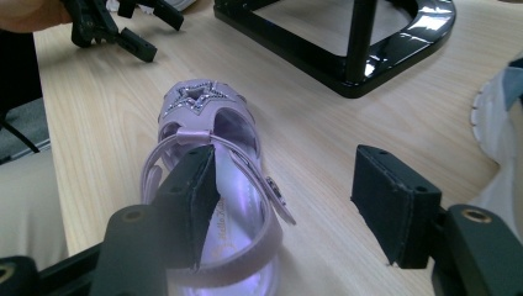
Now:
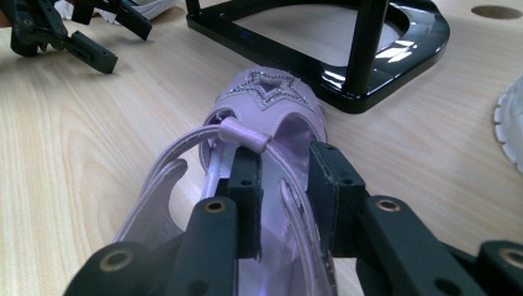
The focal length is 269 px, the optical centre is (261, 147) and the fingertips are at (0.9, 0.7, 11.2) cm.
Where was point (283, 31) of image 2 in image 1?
[299, 19]
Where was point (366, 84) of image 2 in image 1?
[362, 73]
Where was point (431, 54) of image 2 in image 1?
[429, 45]
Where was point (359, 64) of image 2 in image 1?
[355, 57]
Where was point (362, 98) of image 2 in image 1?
[359, 85]
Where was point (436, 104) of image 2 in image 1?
[425, 90]
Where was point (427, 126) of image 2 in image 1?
[413, 110]
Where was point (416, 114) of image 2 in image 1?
[406, 99]
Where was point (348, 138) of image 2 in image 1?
[343, 119]
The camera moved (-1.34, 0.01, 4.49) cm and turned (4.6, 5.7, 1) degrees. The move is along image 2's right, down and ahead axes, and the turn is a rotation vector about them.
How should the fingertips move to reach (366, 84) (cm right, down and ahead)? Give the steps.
In image 1: (362, 73)
Lens distortion: small
Corrected for the turn = (362, 73) rotated by (-4.6, -5.7, -1) degrees = (330, 96)
Shift in x = 330 − 366 = -36 px
Pixels from centre = 330 − 261 = 69 px
Depth = (focal length × move right − pixels from centre × move ahead) / shift = (269 × (-1.34) − 69 × 4.49) / (-36) = (-360.46 − 309.81) / (-36) = -670.27 / (-36) = 18.6 cm
Right of the camera = (x − centre x) × depth / focal length = (366 − 261) × 18.6 / 269 = 7.3 cm
Down from the camera = (y − centre y) × depth / focal length = (84 − 147) × 18.6 / 269 = -4.4 cm
From the fingertips = (right, down, depth) − fingertips = (7.3, -4.4, 18.6) − (0.9, 0.7, 11.2) = (6.4, -5.1, 7.4) cm
Would the fingertips close on that exact spot? no
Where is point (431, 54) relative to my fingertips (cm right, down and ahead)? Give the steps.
In image 1: (429, 45)
Lens distortion: small
Corrected for the turn = (429, 45) rotated by (-4.6, -5.7, -1) degrees = (389, 71)
Shift in x = 389 − 431 = -42 px
Pixels from centre = 389 − 261 = 128 px
Depth = (focal length × move right − pixels from centre × move ahead) / shift = (269 × (-1.34) − 128 × 4.49) / (-42) = (-360.46 − 574.72) / (-42) = -935.18 / (-42) = 22.3 cm
Right of the camera = (x − centre x) × depth / focal length = (431 − 261) × 22.3 / 269 = 14.1 cm
Down from the camera = (y − centre y) × depth / focal length = (54 − 147) × 22.3 / 269 = -7.7 cm
From the fingertips = (right, down, depth) − fingertips = (14.1, -7.7, 22.3) − (0.9, 0.7, 11.2) = (13.2, -8.4, 11.1) cm
Would the fingertips close on that exact spot? no
